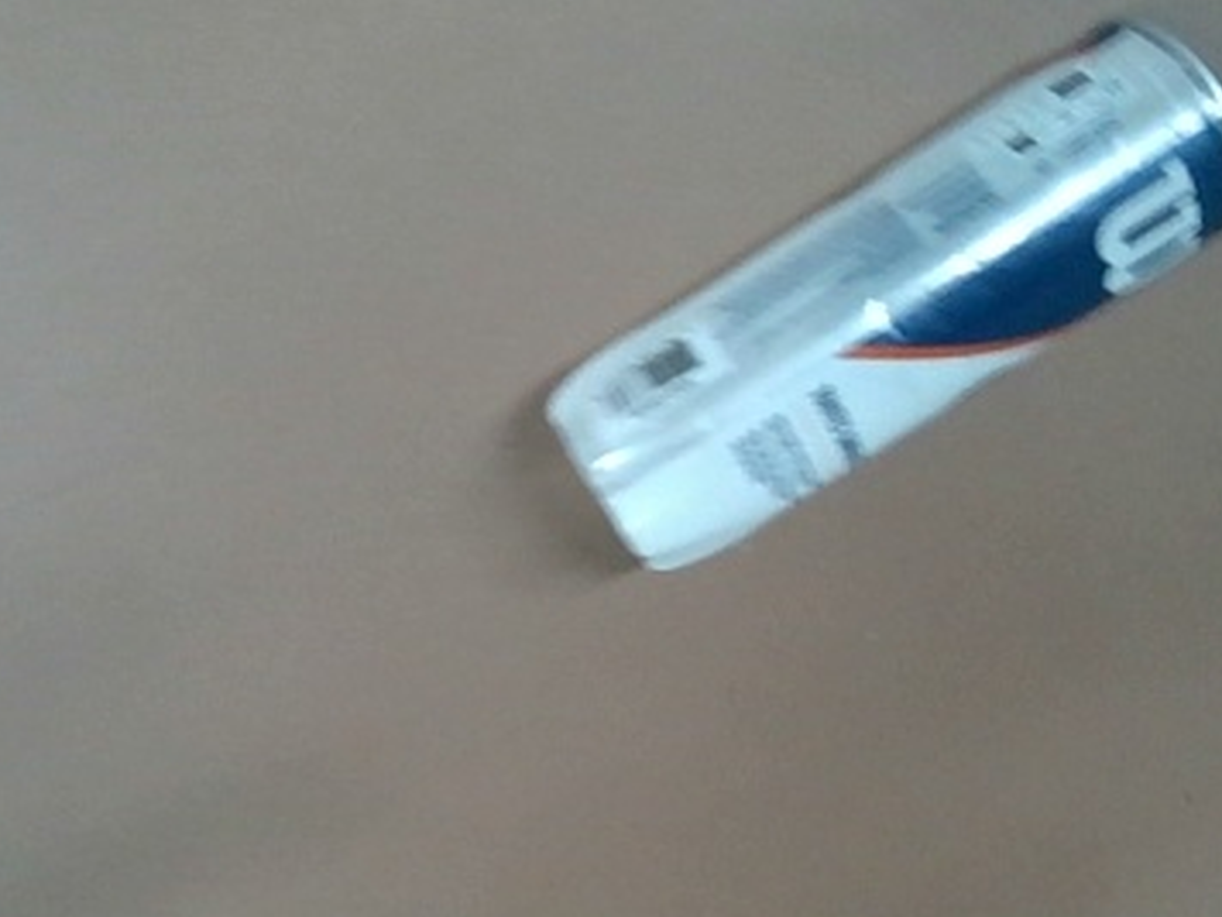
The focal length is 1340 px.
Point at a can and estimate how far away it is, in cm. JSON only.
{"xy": [907, 300], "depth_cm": 39.1}
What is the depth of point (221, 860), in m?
0.517
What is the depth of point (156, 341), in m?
0.459
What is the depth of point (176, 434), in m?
0.468
